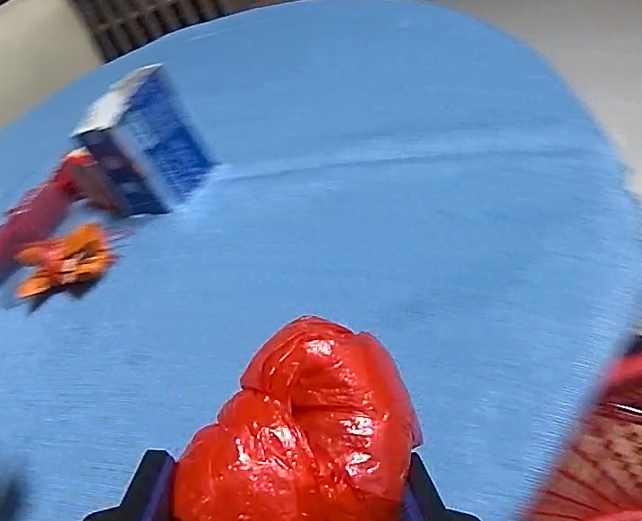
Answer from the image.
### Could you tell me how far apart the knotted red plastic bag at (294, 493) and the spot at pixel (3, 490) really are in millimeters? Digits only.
227

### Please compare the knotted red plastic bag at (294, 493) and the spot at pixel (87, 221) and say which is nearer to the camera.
knotted red plastic bag at (294, 493)

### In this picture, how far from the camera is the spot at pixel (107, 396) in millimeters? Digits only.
272

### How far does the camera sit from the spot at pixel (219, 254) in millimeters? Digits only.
329

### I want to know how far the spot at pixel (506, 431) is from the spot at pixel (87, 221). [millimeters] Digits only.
359

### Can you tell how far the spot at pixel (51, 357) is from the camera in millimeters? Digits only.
311

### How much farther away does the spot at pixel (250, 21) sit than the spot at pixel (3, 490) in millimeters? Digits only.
438

